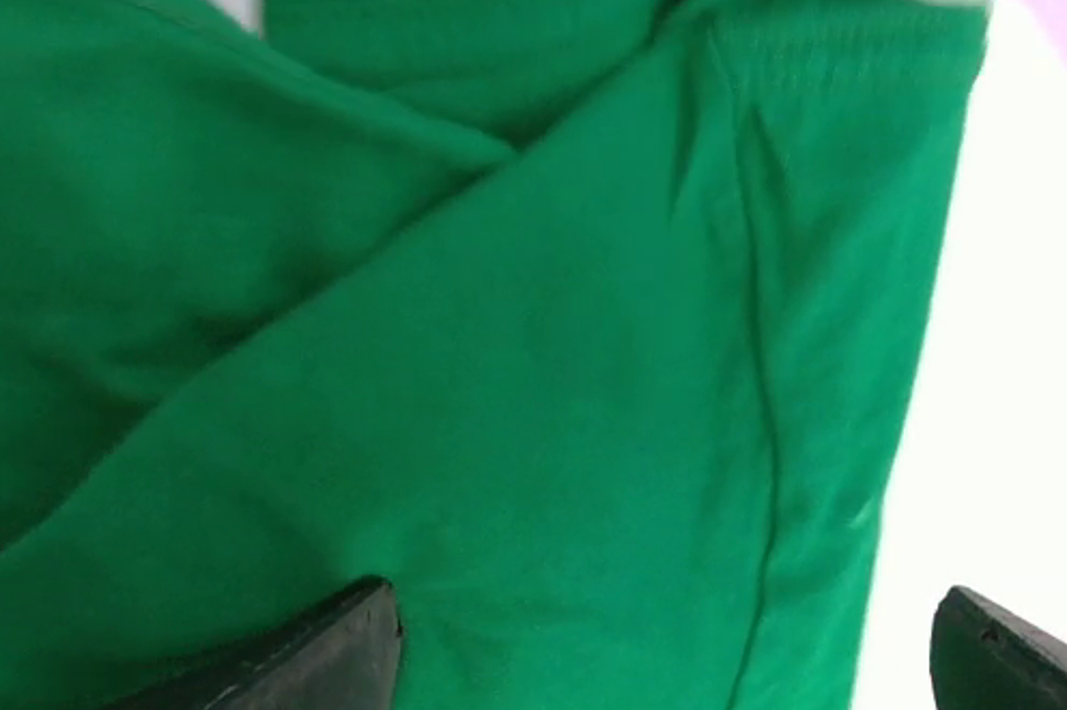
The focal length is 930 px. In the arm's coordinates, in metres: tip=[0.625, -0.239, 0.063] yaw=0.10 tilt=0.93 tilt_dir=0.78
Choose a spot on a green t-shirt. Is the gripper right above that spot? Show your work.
Green t-shirt: at (411, 289)
Spot straight below the gripper: (541, 559)
Error right in the image: about -0.021 m
Error up in the image: about 0.049 m
Image right, in the arm's axes = (cos(yaw), sin(yaw)) = (cos(0.10), sin(0.10)) = (0.995, 0.100)
Image up, in the arm's axes = (-sin(yaw), cos(yaw)) = (-0.100, 0.995)
Move = error right * image right + error up * image up = -0.021 * (0.995, 0.100) + 0.049 * (-0.100, 0.995) = (-0.026, 0.047) m
Target = tip + move = (0.625, -0.239) + (-0.026, 0.047) = (0.599, -0.192) m
Length of the move = sqrt((-0.026)^2 + 0.047^2) = 0.054 m
Lined up (within 0.02 m)? 0.054 >= 0.02, so no
